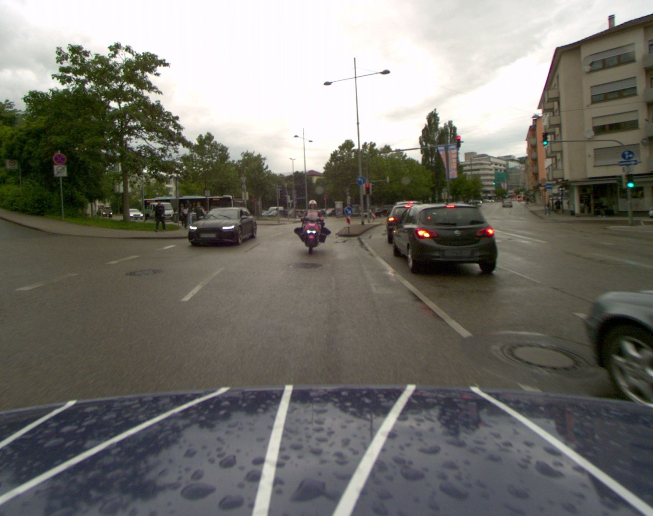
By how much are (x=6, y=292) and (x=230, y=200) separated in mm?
35312

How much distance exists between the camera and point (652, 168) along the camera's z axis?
32.1 m

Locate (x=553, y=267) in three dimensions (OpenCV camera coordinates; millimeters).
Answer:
(5345, 148, 9447)

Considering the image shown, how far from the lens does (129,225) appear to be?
757 inches

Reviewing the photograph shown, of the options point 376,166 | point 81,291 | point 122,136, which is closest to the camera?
point 81,291

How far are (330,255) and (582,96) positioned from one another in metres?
36.3

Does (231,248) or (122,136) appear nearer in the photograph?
(231,248)

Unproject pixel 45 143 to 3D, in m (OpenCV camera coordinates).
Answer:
(-16.60, -6.66, 18.93)

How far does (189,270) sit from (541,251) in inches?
410

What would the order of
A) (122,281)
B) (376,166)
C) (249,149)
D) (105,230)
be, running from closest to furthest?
(122,281)
(105,230)
(249,149)
(376,166)

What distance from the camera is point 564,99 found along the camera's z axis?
1432 inches

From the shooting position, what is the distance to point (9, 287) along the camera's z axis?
686 centimetres

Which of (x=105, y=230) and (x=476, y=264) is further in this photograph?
(x=105, y=230)

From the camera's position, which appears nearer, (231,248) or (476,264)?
(476,264)

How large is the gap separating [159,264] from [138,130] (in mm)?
14945

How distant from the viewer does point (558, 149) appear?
130 feet

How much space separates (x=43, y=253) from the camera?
11.1 metres

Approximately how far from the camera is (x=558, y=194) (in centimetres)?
4903

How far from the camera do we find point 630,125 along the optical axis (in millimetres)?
36799

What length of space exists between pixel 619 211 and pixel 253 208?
1867 inches

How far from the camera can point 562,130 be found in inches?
1610

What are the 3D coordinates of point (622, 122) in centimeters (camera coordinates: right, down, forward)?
(2553, -1206, 3306)

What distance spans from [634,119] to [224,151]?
38.2 metres
